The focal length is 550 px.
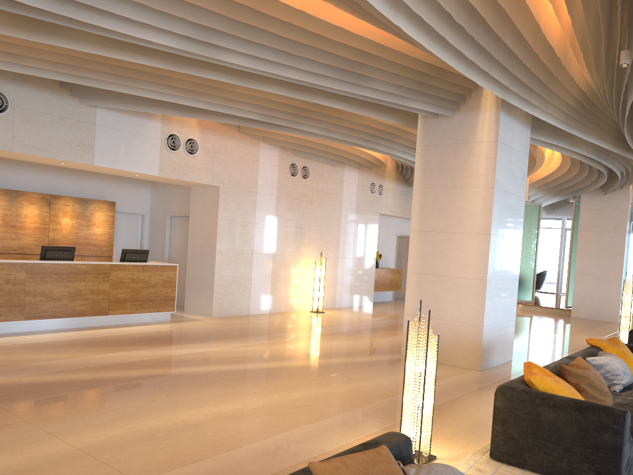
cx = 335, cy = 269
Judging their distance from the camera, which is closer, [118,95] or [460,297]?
[460,297]

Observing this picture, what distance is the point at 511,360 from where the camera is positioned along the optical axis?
8.44 meters

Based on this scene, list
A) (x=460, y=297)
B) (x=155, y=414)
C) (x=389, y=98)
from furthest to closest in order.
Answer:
1. (x=460, y=297)
2. (x=389, y=98)
3. (x=155, y=414)

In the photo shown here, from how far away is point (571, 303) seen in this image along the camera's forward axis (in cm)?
1648

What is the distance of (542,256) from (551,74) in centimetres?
1815

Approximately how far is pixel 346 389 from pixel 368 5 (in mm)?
3834

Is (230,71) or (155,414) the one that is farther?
(230,71)

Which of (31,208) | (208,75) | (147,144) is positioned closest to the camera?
(208,75)

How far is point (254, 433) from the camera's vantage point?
4473 millimetres

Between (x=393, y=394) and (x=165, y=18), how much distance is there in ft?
14.8

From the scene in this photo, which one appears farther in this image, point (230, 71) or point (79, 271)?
point (79, 271)

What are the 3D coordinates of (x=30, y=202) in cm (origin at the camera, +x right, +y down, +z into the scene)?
(-563, -123, 1013)

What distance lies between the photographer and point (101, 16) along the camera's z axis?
521 cm

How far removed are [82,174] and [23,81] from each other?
3.58m

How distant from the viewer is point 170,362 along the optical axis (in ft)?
22.3

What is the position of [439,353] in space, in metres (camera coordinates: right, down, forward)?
(1.49, 1.21, 7.86)

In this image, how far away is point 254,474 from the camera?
12.1ft

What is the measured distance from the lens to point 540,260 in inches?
941

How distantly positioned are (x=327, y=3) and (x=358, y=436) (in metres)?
4.21

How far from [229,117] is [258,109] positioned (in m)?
0.77

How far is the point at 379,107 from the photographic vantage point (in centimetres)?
806

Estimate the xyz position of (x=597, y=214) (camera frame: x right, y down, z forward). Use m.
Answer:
(7.38, -1.54, 15.45)

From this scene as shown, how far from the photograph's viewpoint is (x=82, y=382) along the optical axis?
18.4 feet
